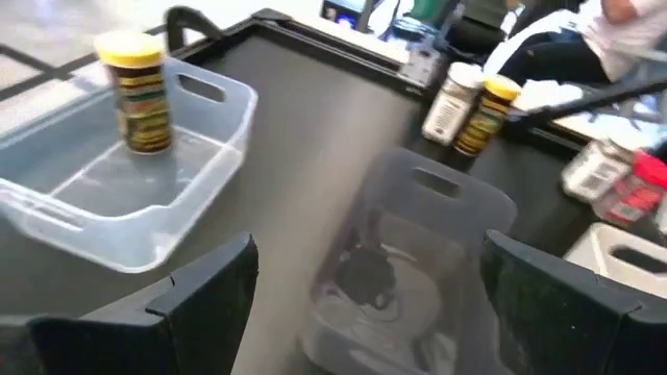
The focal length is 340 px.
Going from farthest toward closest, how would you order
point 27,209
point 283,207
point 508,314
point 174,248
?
point 283,207 > point 174,248 > point 27,209 > point 508,314

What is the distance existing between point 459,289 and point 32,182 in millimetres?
394

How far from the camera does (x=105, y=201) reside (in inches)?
11.74

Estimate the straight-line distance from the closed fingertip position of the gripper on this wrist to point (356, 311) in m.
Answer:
0.195

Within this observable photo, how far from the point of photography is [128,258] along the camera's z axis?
0.831 feet

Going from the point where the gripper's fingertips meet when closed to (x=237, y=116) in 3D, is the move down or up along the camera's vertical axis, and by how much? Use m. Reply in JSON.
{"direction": "up", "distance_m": 0.099}

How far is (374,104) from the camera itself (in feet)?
1.774

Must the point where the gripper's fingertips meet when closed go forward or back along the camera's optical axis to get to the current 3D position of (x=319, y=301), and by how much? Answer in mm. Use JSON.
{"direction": "forward", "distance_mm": 175}

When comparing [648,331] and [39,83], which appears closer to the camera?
[648,331]

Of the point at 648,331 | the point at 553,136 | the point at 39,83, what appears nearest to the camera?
the point at 648,331

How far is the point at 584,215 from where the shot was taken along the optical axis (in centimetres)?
46.9

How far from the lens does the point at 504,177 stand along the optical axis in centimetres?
48.6

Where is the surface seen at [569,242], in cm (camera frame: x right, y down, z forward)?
(29.2, 6.3, 41.9)

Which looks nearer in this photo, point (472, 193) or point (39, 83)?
point (472, 193)

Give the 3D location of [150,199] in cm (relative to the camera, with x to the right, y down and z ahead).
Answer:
(-17.3, 0.7, 31.2)

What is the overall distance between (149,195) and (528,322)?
323 mm

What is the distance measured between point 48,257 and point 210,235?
118 mm

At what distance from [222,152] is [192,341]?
0.246 meters

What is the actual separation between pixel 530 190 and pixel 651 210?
0.213 m

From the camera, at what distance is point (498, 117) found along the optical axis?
451 mm

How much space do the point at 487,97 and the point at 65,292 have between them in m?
0.484

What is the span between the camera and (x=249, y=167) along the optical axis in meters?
0.377

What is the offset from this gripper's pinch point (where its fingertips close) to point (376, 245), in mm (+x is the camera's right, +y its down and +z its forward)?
(30, 35, 232)

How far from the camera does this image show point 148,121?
0.319m

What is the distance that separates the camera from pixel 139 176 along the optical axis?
32.7cm

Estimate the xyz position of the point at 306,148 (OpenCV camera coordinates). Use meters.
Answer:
(-0.037, -0.054, 0.423)

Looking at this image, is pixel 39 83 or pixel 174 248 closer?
pixel 174 248
